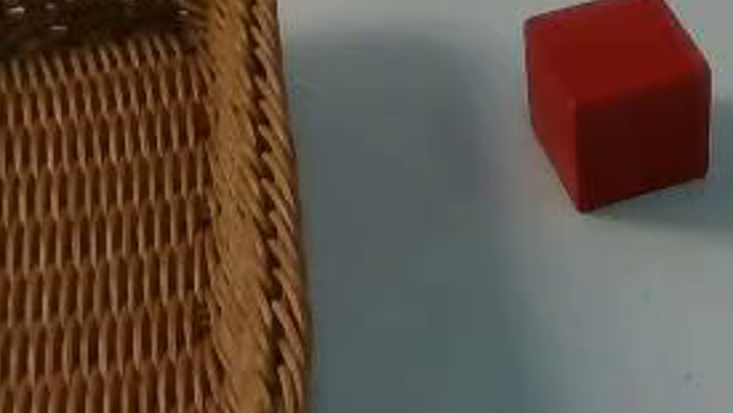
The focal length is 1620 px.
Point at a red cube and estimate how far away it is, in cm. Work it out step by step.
Position in the image: (619, 78)
Edges: (594, 2), (645, 190)
Size in pixels = √((645 − 594)² + (190 − 2)²) = 195 px
Real size ≈ 6.6 cm
Distance = focal length × real size / size in pixels = 1620 × 6.6 / 195 = 54.8 cm
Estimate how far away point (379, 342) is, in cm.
52.4
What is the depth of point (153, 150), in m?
0.573
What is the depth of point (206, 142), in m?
0.574
